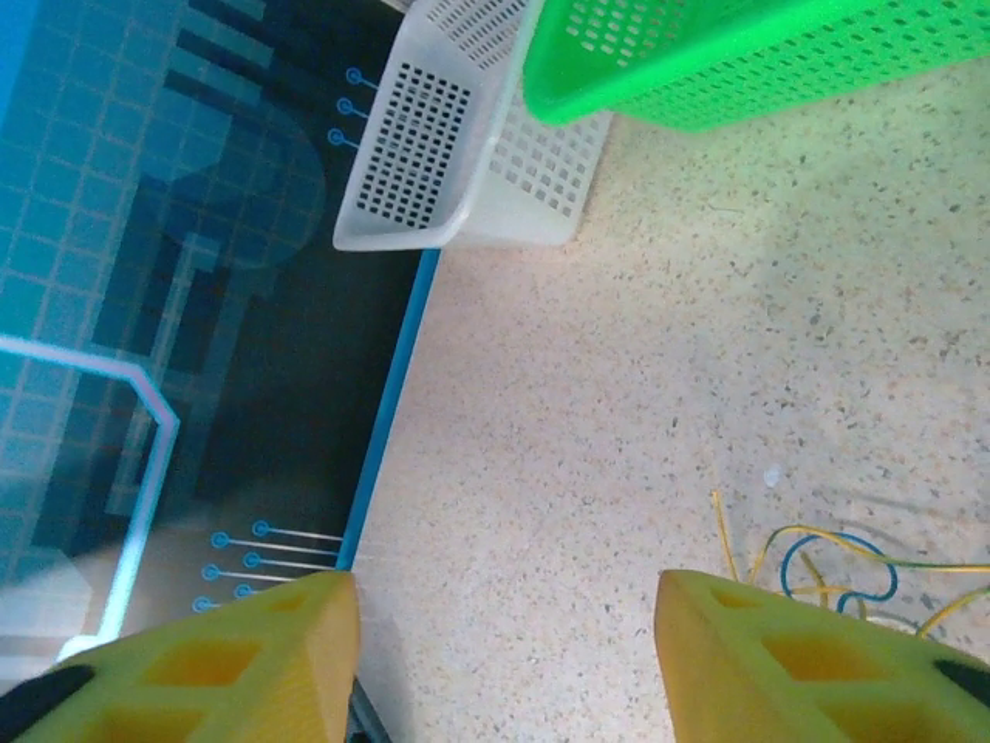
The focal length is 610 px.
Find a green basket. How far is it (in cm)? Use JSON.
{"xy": [692, 65], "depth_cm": 22.6}
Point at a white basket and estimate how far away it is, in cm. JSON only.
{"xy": [455, 169], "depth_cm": 65.8}
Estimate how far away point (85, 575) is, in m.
0.600
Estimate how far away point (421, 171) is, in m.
0.658
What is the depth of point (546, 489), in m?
0.393
